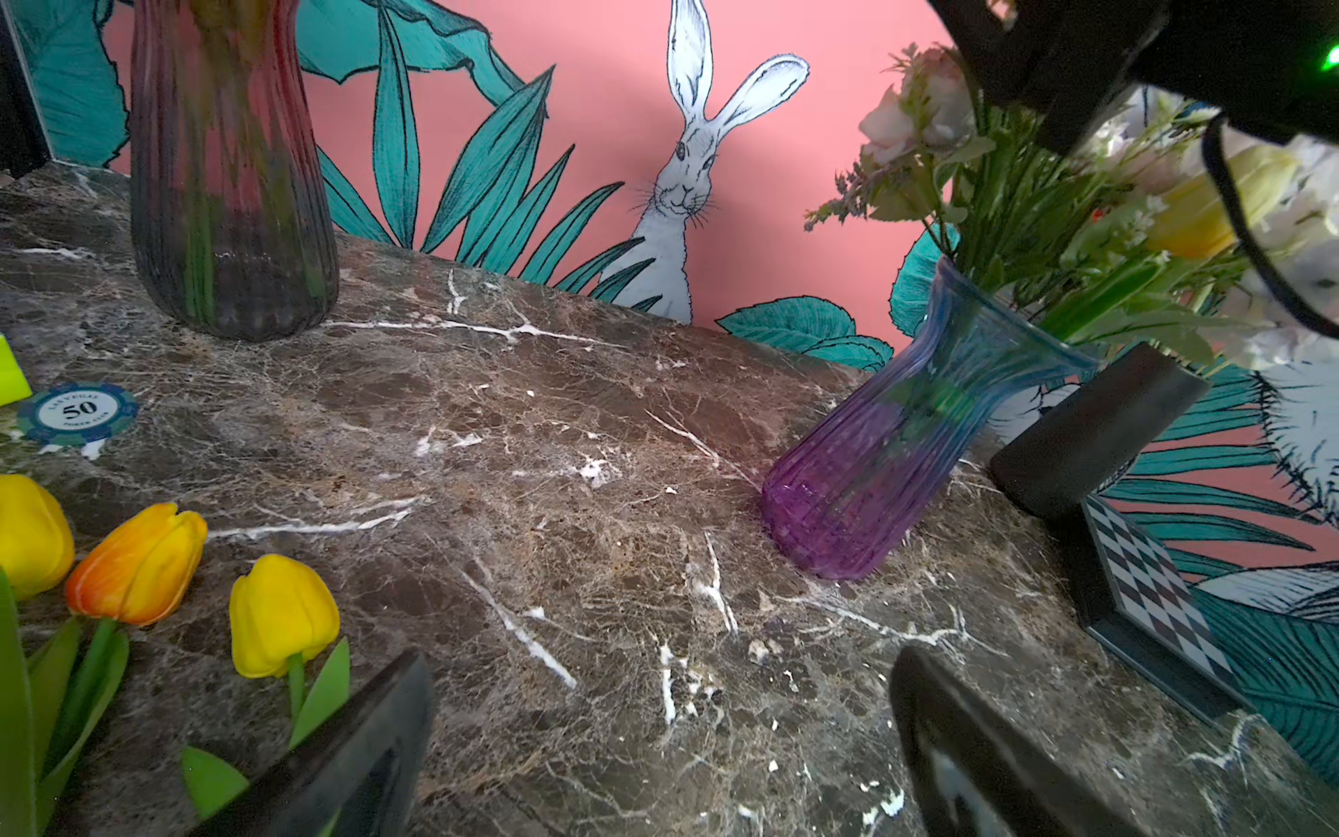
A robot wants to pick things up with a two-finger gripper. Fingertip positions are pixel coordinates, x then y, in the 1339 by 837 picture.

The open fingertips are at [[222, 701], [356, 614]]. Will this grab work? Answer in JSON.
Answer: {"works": true}

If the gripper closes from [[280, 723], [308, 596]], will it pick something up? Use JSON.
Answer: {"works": false, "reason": "too_narrow"}

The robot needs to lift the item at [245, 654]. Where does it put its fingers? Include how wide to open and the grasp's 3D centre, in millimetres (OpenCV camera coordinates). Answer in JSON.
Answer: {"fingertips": [[201, 700], [365, 614]], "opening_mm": 58, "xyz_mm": [-156, 99, 201]}

